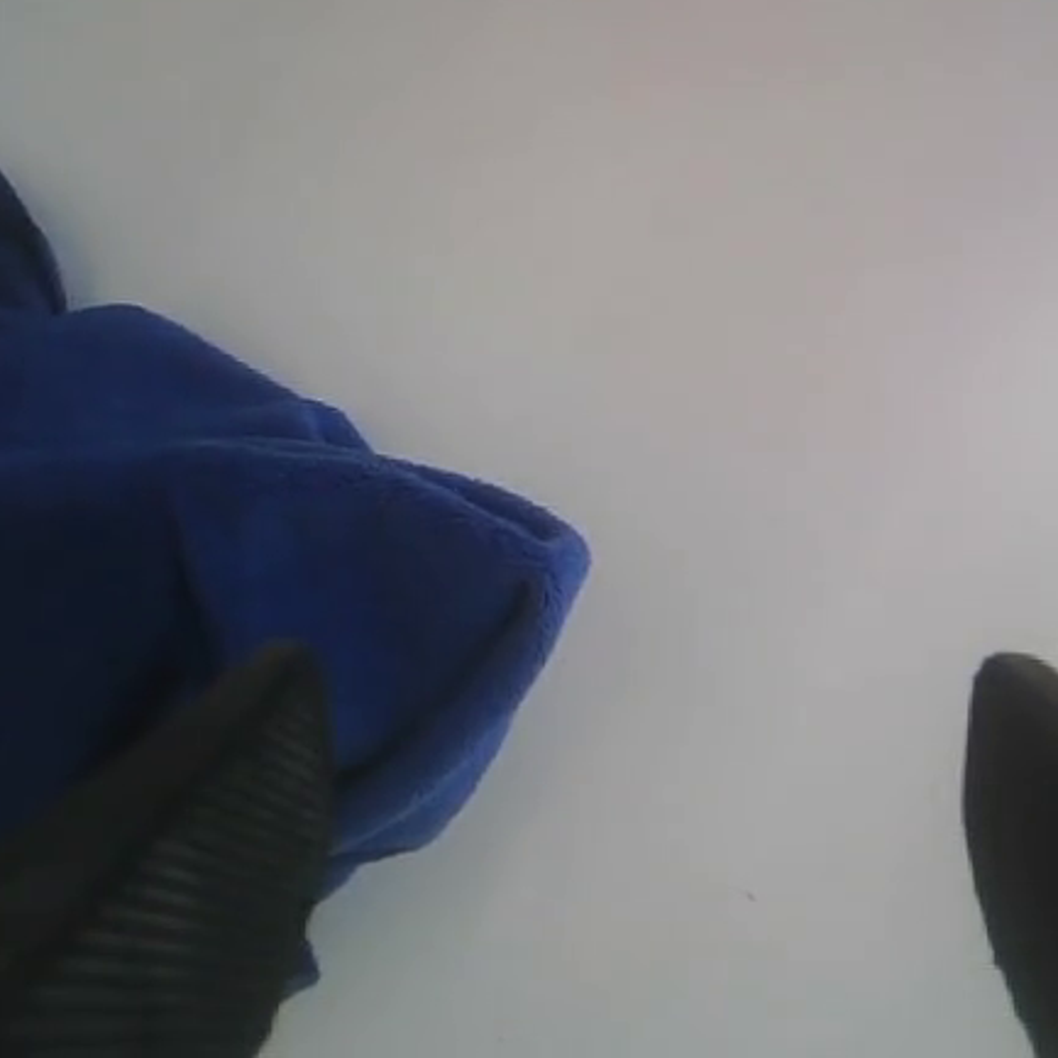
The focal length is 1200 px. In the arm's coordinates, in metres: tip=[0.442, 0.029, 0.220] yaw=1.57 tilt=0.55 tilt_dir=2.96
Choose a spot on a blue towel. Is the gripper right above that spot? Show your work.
Blue towel: pixel (91, 548)
Where the gripper would land: (534, 677)
Offset right in the image ≈ -0.109 m
Offset up in the image ≈ 0.030 m
Image right, in the arm's axes = (cos(yaw), sin(yaw)) = (cos(1.57), sin(1.57)) = (0.001, 1.000)
Image up, in the arm's axes = (-sin(yaw), cos(yaw)) = (-1.000, 0.001)
Move = offset right × image right + offset up × image up = -0.109 × (0.001, 1.000) + 0.030 × (-1.000, 0.001) = (-0.030, -0.109) m
New position = tip + move = (0.442, 0.029) + (-0.030, -0.109) = (0.412, -0.080) m
Distance to move = √((-0.030)² + (-0.109)²) = 0.113 m
Lined up (within 0.02 m)? 0.113 ≥ 0.02, so no
